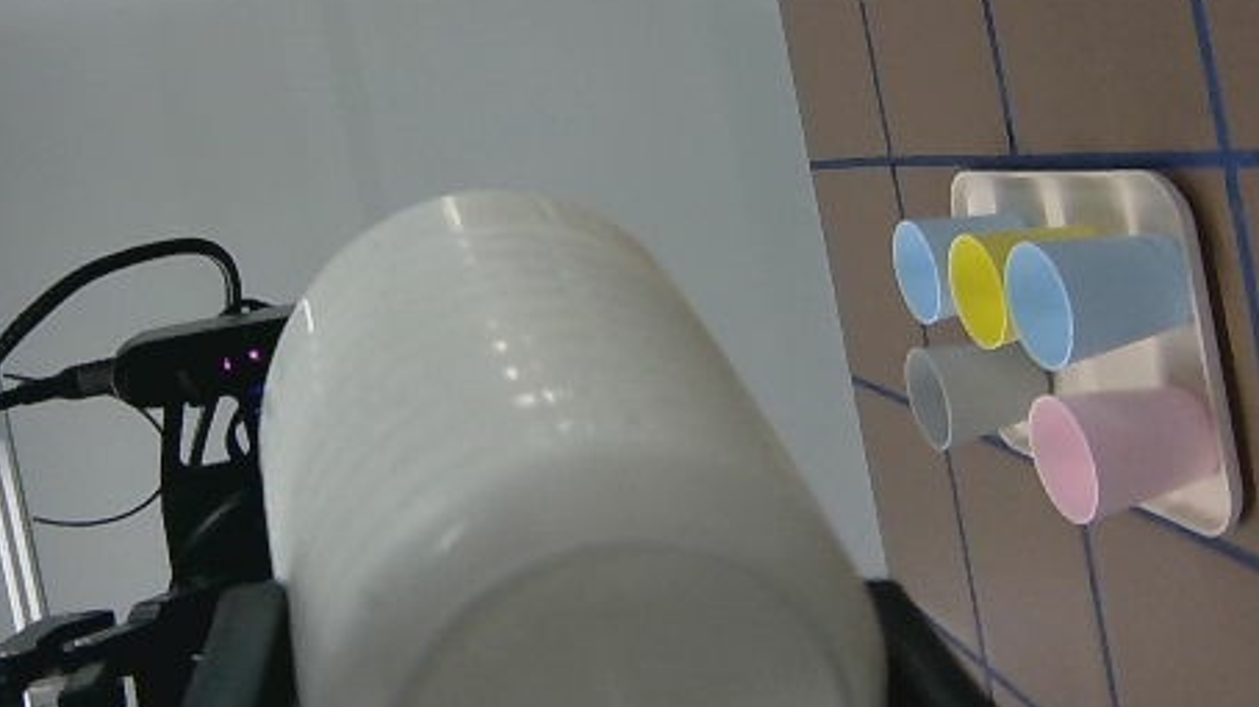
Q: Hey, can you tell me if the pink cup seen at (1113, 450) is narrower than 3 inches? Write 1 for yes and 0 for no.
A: 1
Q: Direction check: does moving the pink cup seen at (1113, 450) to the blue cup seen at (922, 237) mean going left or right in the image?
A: left
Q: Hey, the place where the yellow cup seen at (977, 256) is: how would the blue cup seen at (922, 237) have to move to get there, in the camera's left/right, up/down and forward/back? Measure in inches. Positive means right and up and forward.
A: [0.4, -0.4, -2.9]
